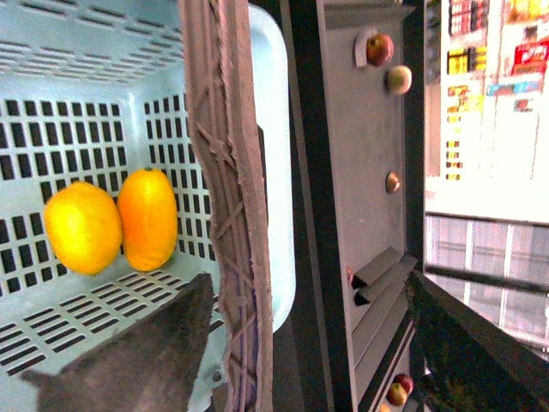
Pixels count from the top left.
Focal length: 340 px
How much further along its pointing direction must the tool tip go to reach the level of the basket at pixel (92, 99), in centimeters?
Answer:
27.9 centimeters from the fingertips.
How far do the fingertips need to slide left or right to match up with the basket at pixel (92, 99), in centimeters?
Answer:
Approximately 19.3 centimeters left.
